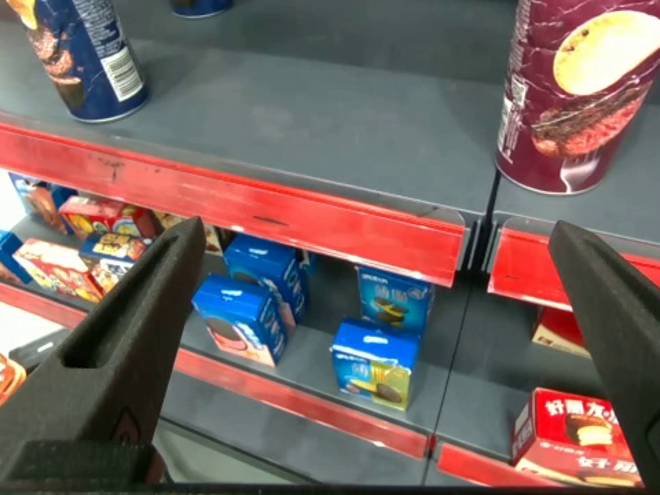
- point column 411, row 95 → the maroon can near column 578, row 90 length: 0.151 meters.
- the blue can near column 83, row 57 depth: 0.328 meters.
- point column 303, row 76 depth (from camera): 0.379 meters.
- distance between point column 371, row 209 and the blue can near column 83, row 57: 0.239 meters.
